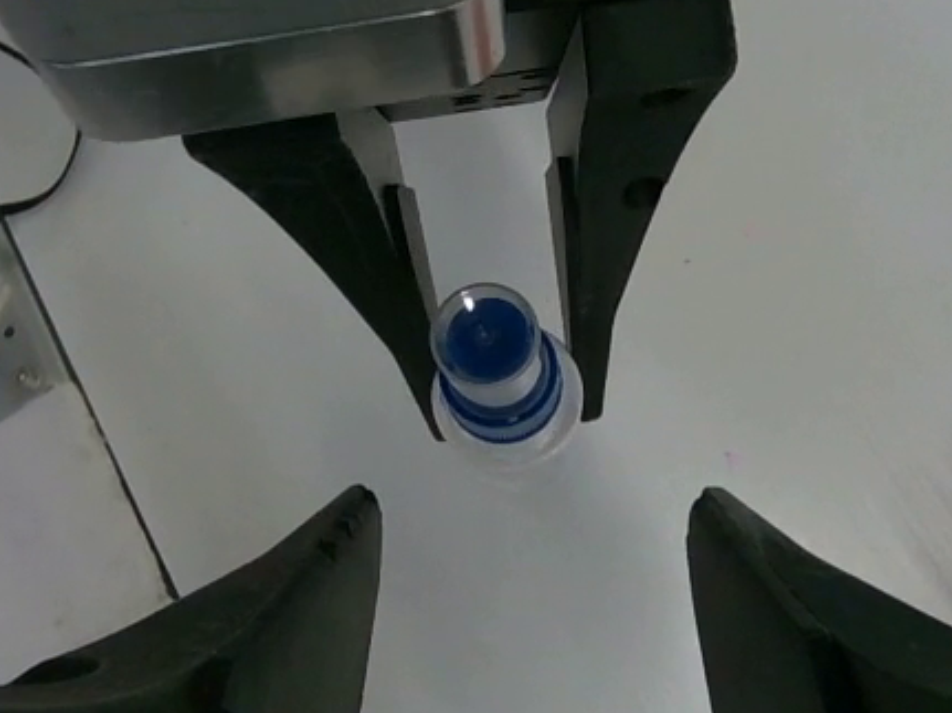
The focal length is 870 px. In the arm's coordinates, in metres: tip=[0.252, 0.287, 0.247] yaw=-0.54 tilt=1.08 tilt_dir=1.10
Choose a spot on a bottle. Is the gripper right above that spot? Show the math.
Bottle: pixel (491, 369)
Where the gripper would land: (614, 557)
Gap right in the image ≈ -0.004 m
Gap up in the image ≈ 0.020 m
Image right, in the arm's axes = (cos(yaw), sin(yaw)) = (cos(-0.54), sin(-0.54)) = (0.858, -0.514)
Image up, in the arm's axes = (-sin(yaw), cos(yaw)) = (0.514, 0.858)
Move = gap right · image right + gap up · image up = -0.004 · (0.858, -0.514) + 0.020 · (0.514, 0.858) = (0.007, 0.019) m
Target = tip + move = (0.252, 0.287) + (0.007, 0.019) = (0.259, 0.306) m
Distance to move = √(0.007² + 0.019²) = 0.02025 m
Lined up (within 0.02 m)? 0.02025 ≥ 0.02, so no
